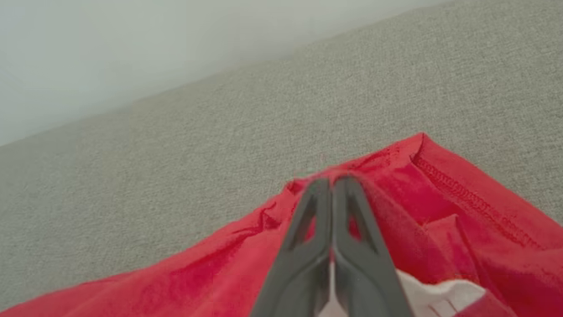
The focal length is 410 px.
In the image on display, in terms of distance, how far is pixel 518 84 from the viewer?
21.6 centimetres

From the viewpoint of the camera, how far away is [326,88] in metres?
0.304

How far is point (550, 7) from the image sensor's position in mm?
249

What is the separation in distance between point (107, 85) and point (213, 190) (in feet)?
1.371

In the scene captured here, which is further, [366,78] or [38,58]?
[38,58]

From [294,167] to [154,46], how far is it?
0.383 metres

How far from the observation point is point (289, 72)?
1.148 ft

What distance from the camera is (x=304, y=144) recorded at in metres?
0.269

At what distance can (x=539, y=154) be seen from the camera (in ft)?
0.591

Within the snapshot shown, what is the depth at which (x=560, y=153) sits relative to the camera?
0.175 metres

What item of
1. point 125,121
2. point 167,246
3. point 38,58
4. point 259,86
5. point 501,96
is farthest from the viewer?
point 38,58

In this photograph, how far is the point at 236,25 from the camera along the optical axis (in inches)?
20.72

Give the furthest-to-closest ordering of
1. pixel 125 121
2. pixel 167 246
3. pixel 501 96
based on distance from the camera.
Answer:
1. pixel 125 121
2. pixel 167 246
3. pixel 501 96

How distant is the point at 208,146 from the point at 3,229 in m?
0.213

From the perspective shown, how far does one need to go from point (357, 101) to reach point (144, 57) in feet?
1.296

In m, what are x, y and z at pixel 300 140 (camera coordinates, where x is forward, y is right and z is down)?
(0.275, 0.013, -0.012)

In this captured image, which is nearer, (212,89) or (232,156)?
(232,156)

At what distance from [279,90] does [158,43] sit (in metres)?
0.290

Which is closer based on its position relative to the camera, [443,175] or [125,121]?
[443,175]

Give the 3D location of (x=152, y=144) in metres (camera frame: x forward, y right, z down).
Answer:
(0.368, -0.108, -0.011)

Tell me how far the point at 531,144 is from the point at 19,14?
60.8 centimetres

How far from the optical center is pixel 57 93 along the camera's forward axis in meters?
0.652

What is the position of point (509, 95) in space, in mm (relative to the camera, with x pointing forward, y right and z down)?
(214, 127, -36)
